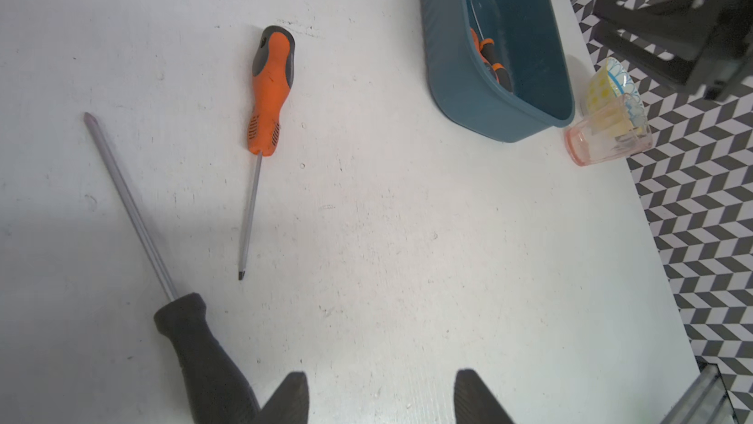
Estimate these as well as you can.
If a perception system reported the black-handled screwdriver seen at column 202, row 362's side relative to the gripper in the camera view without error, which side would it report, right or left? left
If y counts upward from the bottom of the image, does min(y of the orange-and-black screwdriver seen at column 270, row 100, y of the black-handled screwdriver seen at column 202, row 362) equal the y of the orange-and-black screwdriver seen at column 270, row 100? no
